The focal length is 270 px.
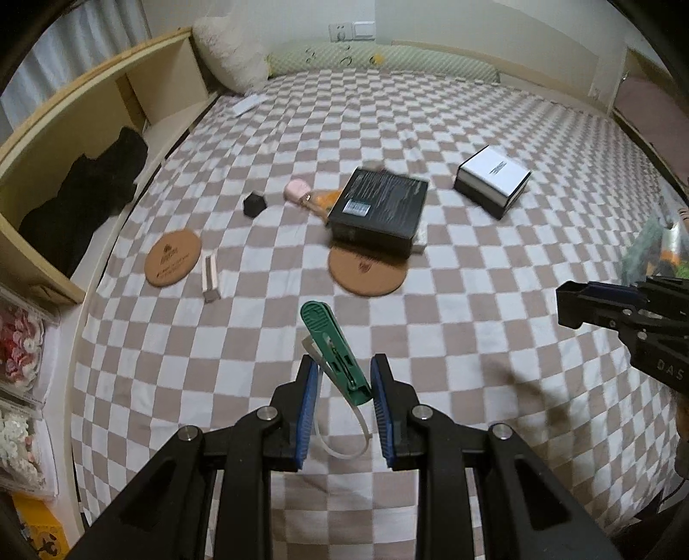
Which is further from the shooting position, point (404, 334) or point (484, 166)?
point (484, 166)

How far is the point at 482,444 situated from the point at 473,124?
666mm

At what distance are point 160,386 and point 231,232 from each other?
22.3cm

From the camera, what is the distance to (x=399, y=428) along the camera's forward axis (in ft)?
0.236

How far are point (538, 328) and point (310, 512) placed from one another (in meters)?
0.319

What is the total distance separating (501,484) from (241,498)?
6.2 centimetres

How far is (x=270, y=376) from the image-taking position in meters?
0.248

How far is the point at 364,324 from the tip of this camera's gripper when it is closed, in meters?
0.151

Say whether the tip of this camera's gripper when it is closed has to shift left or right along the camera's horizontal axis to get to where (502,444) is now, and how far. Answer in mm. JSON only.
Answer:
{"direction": "right", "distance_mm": 45}

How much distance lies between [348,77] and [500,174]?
2.089 ft

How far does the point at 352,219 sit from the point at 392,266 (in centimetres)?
7.3

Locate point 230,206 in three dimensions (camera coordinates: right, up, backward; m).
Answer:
(-0.171, 0.136, -0.365)

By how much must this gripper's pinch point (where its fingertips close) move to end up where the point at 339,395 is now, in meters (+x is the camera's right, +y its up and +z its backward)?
(-0.003, -0.059, -0.109)

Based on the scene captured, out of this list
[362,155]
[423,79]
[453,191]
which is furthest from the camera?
[423,79]

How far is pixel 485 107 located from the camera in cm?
53.8

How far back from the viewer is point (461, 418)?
22.2 centimetres

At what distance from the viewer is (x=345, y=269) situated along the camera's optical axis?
309 mm

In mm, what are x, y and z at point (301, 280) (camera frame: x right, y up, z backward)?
(-48, 18, -306)

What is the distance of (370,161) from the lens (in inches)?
16.24

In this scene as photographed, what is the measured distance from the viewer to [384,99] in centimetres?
54.6

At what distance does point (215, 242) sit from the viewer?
13.03 inches

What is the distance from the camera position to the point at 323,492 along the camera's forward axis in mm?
189

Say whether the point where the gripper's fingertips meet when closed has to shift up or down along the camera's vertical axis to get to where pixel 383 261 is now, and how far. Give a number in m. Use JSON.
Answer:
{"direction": "up", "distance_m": 0.076}

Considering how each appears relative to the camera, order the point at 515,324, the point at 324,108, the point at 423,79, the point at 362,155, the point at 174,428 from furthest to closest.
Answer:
the point at 423,79 → the point at 324,108 → the point at 362,155 → the point at 515,324 → the point at 174,428

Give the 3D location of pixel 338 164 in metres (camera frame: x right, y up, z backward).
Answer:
(-0.007, 0.221, -0.409)

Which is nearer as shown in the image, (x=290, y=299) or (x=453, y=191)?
(x=290, y=299)

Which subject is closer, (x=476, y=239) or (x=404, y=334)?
(x=404, y=334)
